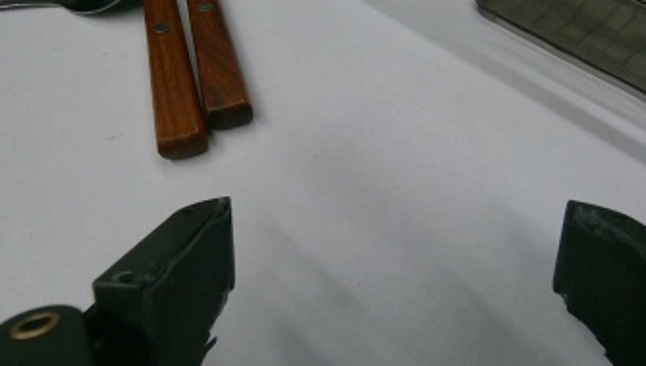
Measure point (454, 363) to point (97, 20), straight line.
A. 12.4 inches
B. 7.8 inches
B

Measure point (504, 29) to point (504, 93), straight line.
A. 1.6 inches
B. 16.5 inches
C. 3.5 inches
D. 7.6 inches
A

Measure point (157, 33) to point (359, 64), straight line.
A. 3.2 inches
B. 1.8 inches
A

